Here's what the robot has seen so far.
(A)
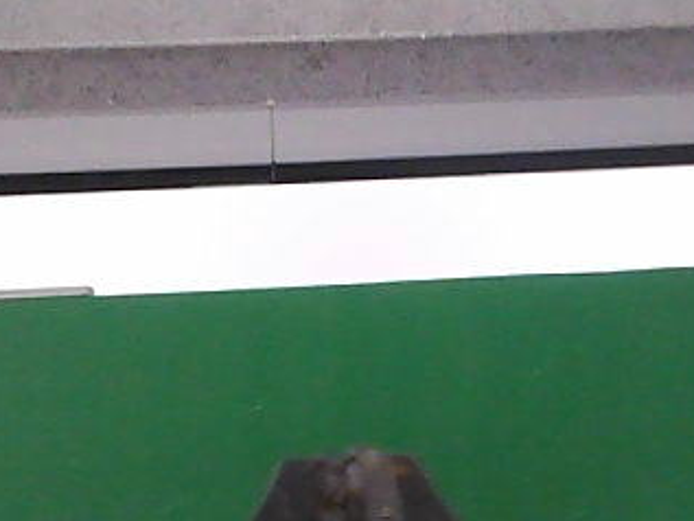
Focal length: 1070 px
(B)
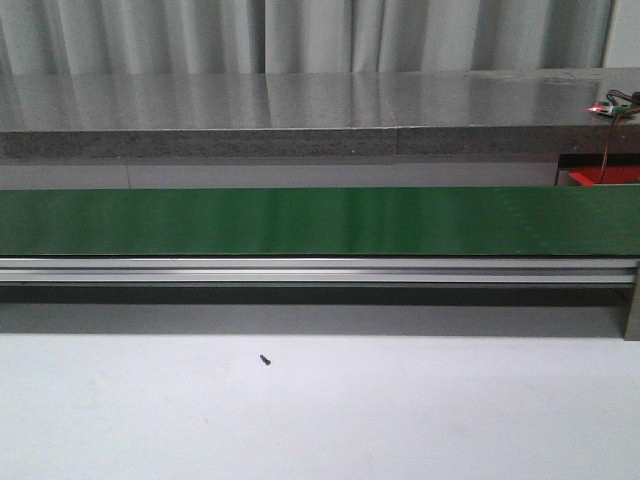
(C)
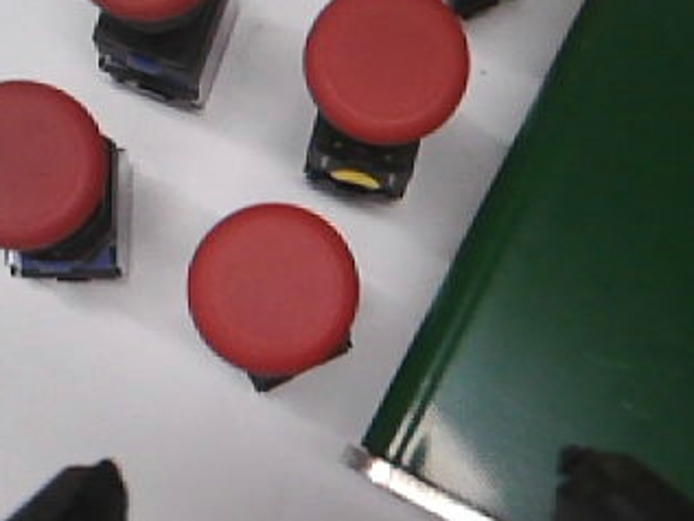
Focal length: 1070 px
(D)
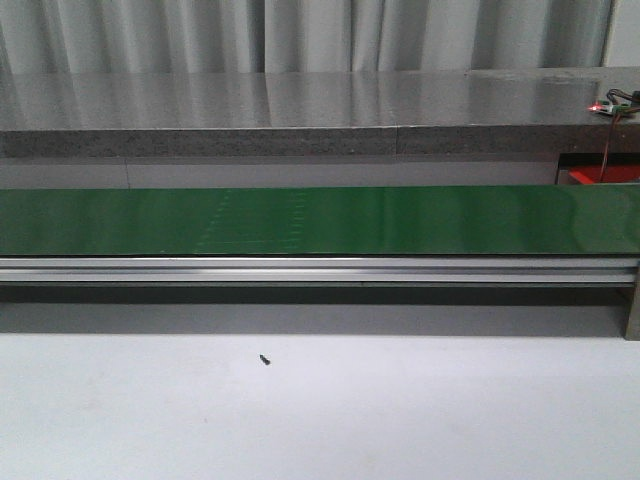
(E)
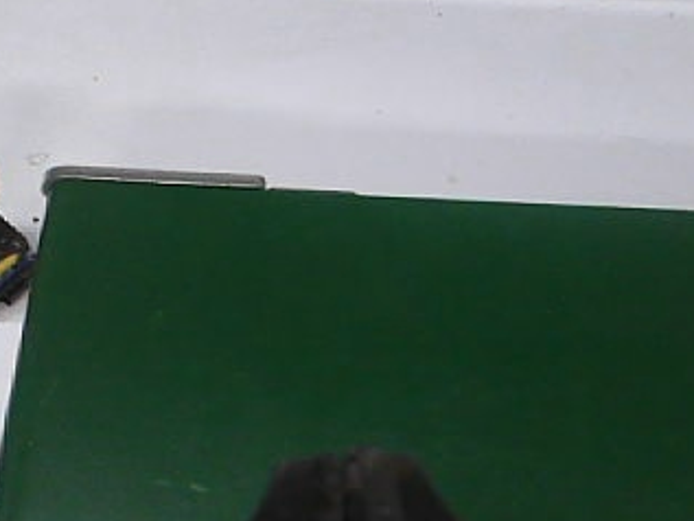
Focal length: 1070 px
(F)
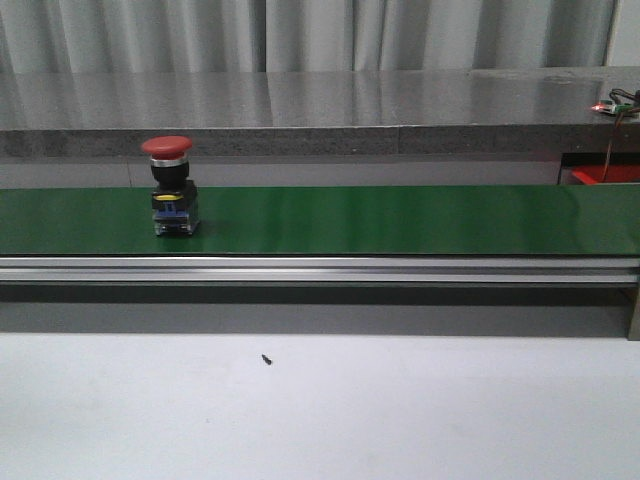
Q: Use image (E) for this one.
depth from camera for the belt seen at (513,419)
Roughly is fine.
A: 0.35 metres.
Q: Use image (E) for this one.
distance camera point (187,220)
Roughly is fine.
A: 0.38 metres.
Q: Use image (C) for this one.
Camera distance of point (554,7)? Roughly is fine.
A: 0.33 metres.
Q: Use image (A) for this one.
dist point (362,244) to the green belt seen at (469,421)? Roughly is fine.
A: 0.20 metres.
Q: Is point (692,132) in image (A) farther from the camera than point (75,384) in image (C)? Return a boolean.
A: True
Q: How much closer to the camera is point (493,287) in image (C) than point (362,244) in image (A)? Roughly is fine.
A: 0.33 metres.
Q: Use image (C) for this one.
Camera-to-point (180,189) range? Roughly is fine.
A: 0.32 metres.
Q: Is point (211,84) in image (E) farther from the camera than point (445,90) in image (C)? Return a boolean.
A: True
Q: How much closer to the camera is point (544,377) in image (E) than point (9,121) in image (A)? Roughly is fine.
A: 0.22 metres.
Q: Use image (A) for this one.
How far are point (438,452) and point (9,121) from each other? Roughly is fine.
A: 0.32 metres.
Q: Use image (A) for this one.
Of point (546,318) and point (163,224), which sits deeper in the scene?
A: Point (163,224).
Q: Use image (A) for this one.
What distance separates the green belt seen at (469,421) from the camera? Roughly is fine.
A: 0.39 metres.
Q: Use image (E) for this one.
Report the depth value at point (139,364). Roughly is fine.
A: 0.35 metres.
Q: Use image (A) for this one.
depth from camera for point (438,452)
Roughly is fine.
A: 0.38 metres.
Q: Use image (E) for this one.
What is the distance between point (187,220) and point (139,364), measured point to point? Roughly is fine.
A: 0.06 metres.
